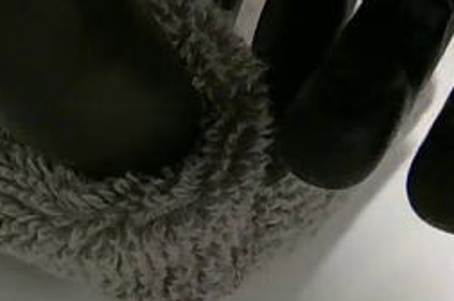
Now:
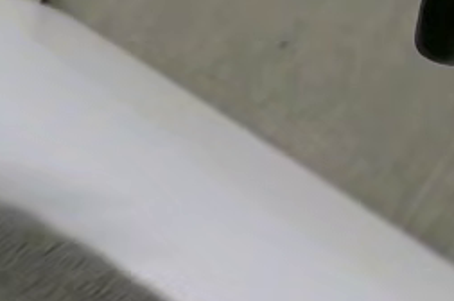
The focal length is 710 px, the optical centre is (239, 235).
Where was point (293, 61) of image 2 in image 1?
out of view
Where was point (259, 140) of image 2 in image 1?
out of view
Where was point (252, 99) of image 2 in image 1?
out of view
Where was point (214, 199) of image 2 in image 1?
out of view
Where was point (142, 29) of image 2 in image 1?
out of view
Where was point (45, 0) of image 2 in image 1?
out of view
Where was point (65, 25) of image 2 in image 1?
out of view
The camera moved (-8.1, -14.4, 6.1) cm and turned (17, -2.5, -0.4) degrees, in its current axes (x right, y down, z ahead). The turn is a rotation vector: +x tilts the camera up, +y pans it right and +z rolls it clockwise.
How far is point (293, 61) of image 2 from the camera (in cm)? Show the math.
In image 1: out of view, so can't triangulate
Estimated depth ≈ 74.5 cm
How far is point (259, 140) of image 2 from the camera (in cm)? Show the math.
In image 1: out of view, so can't triangulate
Estimated depth ≈ 76.2 cm
